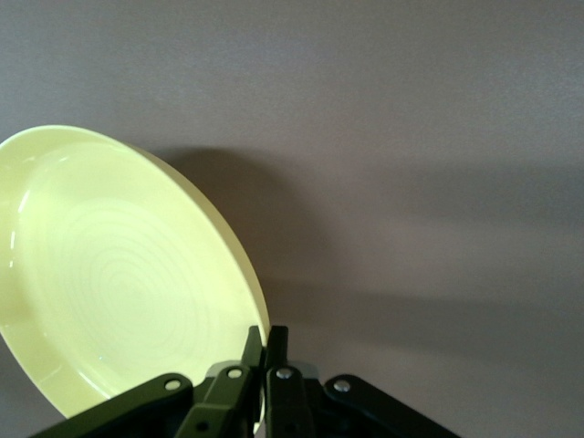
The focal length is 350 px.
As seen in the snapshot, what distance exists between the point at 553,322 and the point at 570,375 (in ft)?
0.11

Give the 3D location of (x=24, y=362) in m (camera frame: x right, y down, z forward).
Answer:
(-0.161, 0.085, 0.209)

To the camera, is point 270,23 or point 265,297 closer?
point 270,23

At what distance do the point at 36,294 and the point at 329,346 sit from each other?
185 millimetres

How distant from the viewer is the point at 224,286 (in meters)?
0.17

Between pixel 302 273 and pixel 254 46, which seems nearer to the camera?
pixel 254 46

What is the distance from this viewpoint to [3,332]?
20.7 cm

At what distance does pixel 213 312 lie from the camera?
0.580ft

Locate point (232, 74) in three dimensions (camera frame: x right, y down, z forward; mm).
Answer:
(-34, -81, 195)

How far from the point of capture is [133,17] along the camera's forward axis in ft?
0.65

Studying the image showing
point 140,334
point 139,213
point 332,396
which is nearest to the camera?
point 332,396

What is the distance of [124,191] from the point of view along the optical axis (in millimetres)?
170

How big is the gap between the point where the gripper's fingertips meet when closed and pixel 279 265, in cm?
6.2

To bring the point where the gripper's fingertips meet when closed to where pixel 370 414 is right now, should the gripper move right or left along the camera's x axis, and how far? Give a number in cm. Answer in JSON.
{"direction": "right", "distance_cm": 3.2}

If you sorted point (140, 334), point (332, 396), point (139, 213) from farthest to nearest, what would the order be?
1. point (140, 334)
2. point (139, 213)
3. point (332, 396)

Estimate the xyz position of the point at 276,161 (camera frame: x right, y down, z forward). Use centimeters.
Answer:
(-1.0, -3.4, 20.2)

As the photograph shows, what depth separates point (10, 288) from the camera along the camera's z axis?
0.21 metres

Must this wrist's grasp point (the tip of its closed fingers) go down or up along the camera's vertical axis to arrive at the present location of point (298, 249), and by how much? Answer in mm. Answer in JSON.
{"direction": "up", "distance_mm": 42}

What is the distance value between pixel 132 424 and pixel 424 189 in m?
0.17

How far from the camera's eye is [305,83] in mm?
189

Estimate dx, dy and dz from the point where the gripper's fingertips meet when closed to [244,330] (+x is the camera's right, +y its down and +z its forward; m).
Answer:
(-0.013, -0.007, 0.006)

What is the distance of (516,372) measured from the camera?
20.2 cm

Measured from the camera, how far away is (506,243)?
0.614ft

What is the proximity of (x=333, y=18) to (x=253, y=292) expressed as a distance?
5.57 inches

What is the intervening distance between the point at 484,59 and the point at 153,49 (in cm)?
17.7

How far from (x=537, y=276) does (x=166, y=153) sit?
0.728 ft
